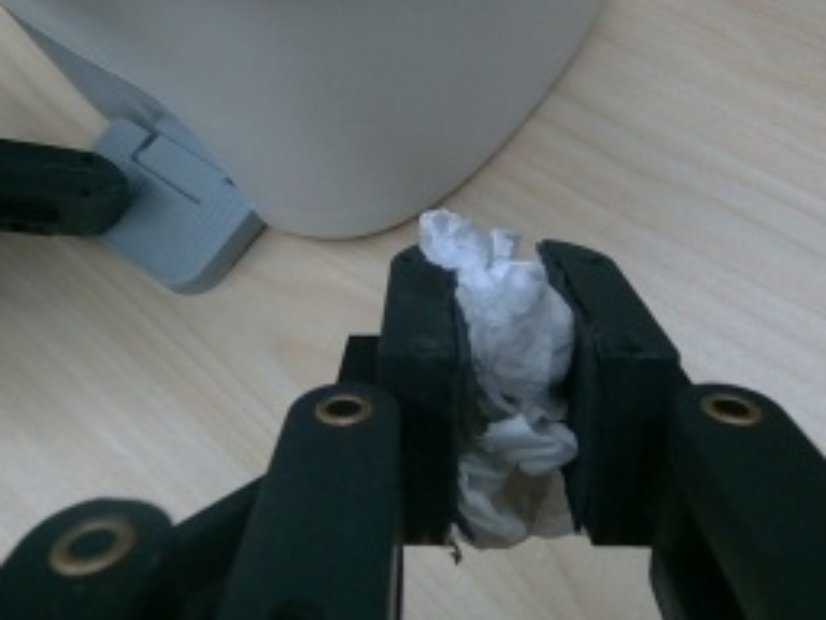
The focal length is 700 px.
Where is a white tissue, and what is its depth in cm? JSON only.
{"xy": [517, 450], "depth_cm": 8.6}
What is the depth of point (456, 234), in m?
0.107
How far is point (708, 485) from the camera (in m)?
0.063
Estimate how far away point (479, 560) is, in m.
0.178
